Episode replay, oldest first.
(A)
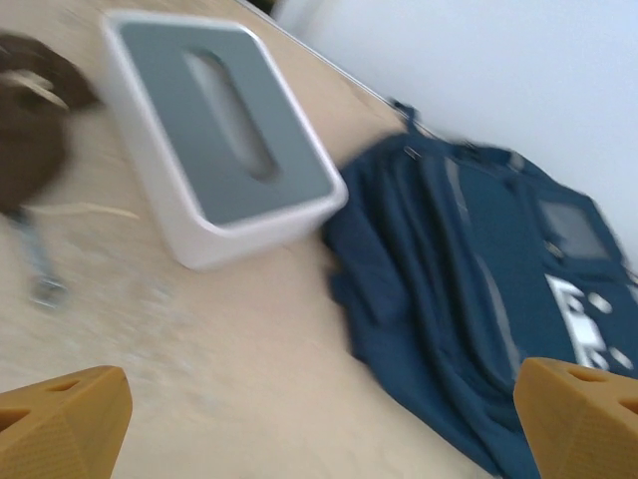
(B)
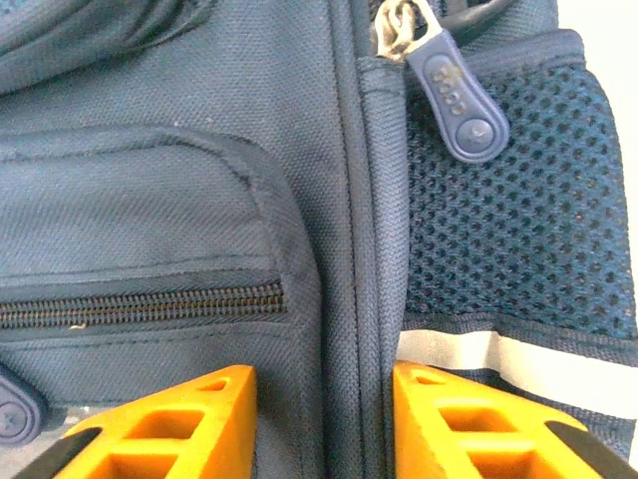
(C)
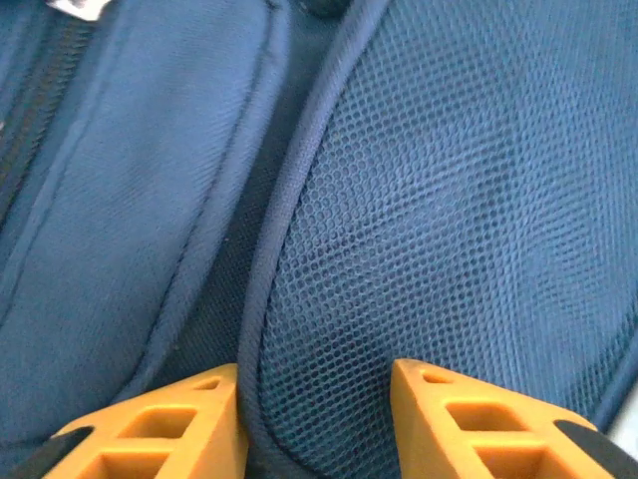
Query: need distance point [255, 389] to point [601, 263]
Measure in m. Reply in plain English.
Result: Going straight from point [255, 389] to point [601, 263] covers 0.091 meters.
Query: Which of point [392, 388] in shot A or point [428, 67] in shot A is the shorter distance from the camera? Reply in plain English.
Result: Of point [392, 388] in shot A and point [428, 67] in shot A, the camera is closer to point [392, 388] in shot A.
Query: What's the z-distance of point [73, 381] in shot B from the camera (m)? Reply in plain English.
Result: The depth of point [73, 381] in shot B is 0.107 meters.
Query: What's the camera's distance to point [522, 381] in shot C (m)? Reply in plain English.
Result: The estimated depth of point [522, 381] in shot C from the camera is 0.095 meters.
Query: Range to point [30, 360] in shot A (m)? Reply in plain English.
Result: Looking through the camera, point [30, 360] in shot A is about 0.207 meters away.
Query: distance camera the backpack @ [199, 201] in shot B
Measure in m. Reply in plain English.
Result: Judging by eye, the backpack @ [199, 201] in shot B is 0.093 meters from the camera.
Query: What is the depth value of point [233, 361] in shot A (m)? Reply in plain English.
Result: The estimated depth of point [233, 361] in shot A from the camera is 0.260 meters.
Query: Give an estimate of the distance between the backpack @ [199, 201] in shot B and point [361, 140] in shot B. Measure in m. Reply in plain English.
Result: From the backpack @ [199, 201] in shot B to point [361, 140] in shot B it is 0.041 meters.
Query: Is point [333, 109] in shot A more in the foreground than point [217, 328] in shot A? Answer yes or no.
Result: No
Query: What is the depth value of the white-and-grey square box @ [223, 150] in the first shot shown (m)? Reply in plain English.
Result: The picture puts the white-and-grey square box @ [223, 150] in the first shot shown at a depth of 0.258 meters.
